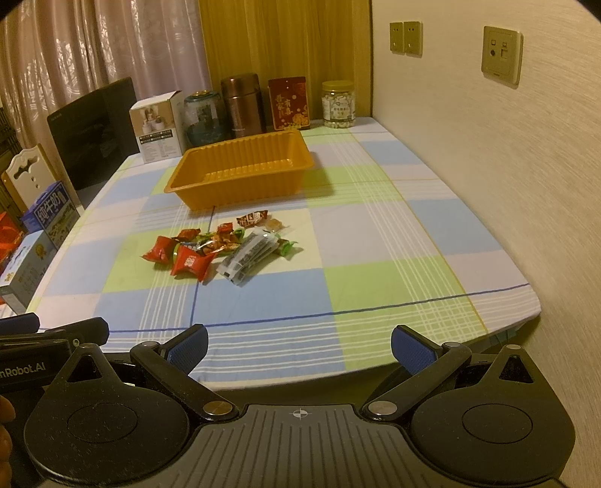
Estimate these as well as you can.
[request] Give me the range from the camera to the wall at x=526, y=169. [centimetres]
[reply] 28.3
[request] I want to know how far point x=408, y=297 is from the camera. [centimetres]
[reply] 32.1
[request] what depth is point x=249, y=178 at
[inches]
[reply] 18.3
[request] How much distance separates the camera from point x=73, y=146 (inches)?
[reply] 30.5
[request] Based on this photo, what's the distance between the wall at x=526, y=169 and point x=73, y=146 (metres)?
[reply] 1.345
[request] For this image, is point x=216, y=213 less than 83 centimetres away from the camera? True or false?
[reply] True.
